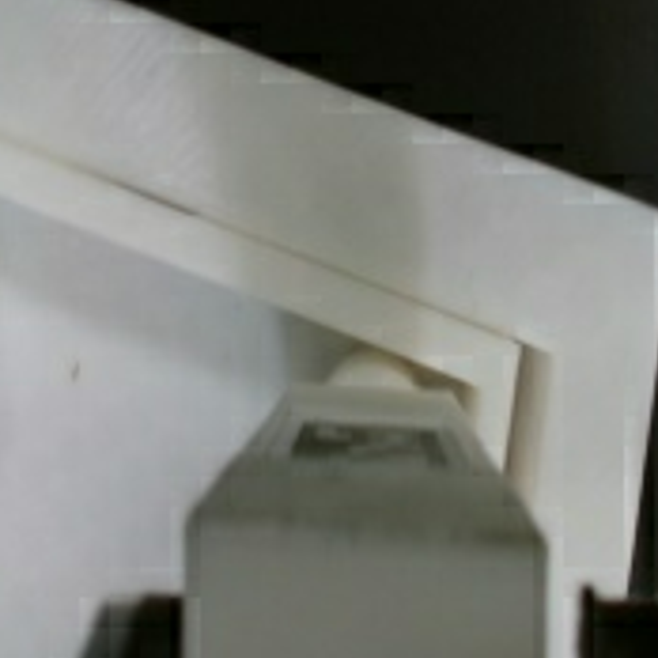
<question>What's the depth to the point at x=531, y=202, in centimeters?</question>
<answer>Roughly 12.1 cm</answer>
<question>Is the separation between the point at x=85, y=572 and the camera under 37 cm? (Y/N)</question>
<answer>Y</answer>
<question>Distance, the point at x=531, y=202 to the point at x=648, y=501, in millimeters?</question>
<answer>Roughly 60 mm</answer>
